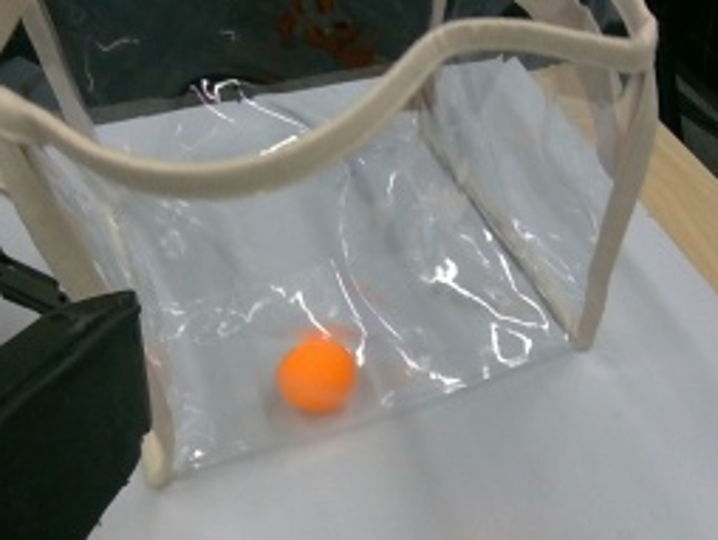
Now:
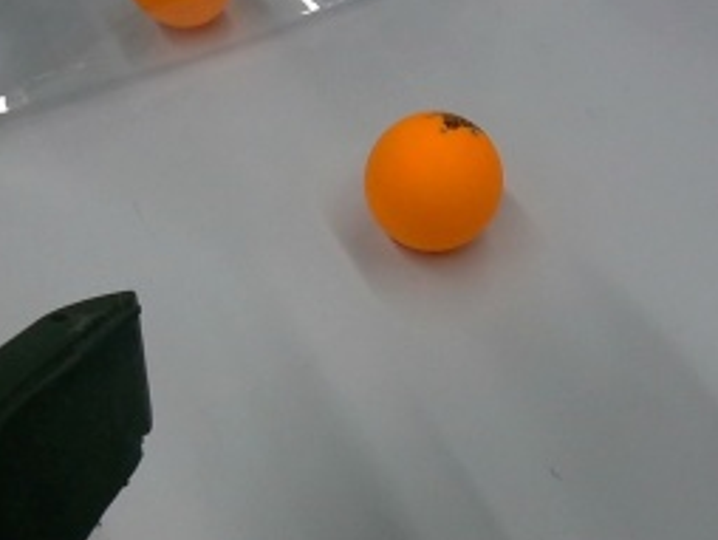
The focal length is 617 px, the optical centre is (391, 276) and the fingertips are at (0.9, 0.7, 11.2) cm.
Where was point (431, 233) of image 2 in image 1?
out of view
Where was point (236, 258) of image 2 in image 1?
out of view
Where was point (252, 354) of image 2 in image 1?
out of view
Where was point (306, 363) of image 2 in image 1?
out of view
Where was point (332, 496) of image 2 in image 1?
out of view
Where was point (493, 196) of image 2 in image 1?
out of view
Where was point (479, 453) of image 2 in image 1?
out of view
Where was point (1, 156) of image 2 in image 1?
[196, 505]
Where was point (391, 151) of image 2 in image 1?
out of view
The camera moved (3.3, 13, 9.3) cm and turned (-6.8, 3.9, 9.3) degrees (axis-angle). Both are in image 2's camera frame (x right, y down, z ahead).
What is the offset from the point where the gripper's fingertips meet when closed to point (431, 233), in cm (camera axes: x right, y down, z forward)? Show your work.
Same point in image 1: out of view, so can't triangulate
Depth ≈ 17.0 cm
Right of the camera = (x − centre x) × depth ÷ focal length = (431 − 391) × 17.0 ÷ 617 = 1.1 cm
Down from the camera = (y − centre y) × depth ÷ focal length = (233 − 276) × 17.0 ÷ 617 = -1.2 cm
From the fingertips = (right, down, depth) − fingertips = (1.1, -1.2, 17.0) − (0.9, 0.7, 11.2) = (0.2, -1.9, 5.8) cm
Between the fingers? no
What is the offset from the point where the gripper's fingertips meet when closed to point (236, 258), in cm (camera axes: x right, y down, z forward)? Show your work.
Same point in image 1: out of view, so can't triangulate
Depth ≈ 18.5 cm
Right of the camera = (x − centre x) × depth ÷ focal length = (236 − 391) × 18.5 ÷ 617 = -4.6 cm
Down from the camera = (y − centre y) × depth ÷ focal length = (258 − 276) × 18.5 ÷ 617 = -0.5 cm
From the fingertips = (right, down, depth) − fingertips = (-4.6, -0.5, 18.5) − (0.9, 0.7, 11.2) = (-5.5, -1.2, 7.3) cm
Between the fingers? no
